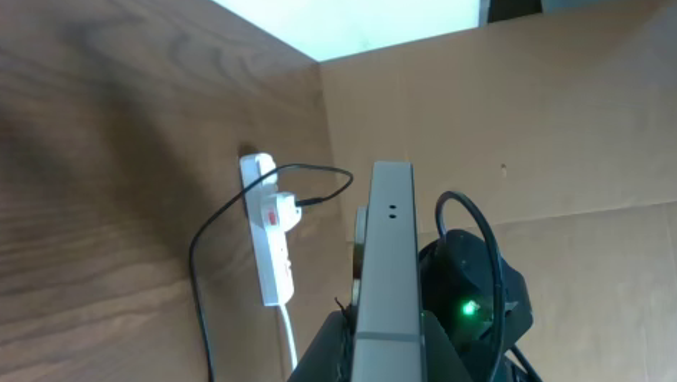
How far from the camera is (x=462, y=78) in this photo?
945 mm

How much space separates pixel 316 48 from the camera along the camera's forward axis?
932 mm

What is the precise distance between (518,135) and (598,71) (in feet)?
0.638

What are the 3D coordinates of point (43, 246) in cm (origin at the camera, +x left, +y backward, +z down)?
(20.5, -34.0, 3.8)

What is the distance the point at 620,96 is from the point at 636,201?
0.672ft

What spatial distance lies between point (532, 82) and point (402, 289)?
0.928 meters

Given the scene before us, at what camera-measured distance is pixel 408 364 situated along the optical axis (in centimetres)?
7.2

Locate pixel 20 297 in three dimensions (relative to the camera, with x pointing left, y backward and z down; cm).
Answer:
(20.6, -32.0, 6.9)

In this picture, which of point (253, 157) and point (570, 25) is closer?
point (253, 157)

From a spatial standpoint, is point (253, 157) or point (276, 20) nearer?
point (253, 157)

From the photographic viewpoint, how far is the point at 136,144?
1.458 ft

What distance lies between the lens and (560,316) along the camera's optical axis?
35.82 inches

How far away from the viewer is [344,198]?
3.396 feet

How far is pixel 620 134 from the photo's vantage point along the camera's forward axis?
0.858 meters

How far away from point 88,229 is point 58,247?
0.030m

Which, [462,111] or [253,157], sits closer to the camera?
[253,157]

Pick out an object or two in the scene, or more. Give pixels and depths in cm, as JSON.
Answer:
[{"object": "white socket", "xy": [273, 239], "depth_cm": 63.4}]

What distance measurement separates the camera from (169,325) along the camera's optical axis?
1.493ft
